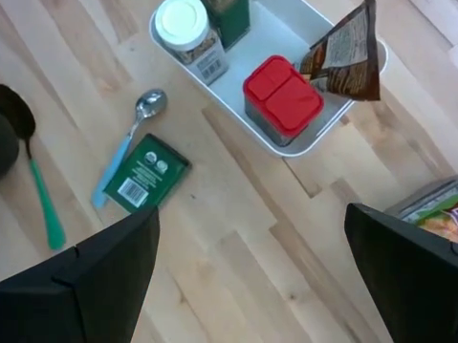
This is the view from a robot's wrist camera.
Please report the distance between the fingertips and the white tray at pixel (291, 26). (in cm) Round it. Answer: 31
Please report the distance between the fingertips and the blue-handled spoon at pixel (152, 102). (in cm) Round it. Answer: 29
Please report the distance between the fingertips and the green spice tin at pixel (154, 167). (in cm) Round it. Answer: 24
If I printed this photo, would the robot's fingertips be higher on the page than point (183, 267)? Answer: yes
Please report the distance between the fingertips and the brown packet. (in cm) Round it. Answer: 23
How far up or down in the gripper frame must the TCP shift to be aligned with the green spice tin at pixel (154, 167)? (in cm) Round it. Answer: down by 6
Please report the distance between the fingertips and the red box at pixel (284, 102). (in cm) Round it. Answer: 18
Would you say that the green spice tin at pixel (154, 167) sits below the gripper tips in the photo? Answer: no
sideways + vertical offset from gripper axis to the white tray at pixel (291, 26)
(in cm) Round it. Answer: right by 6; up by 8
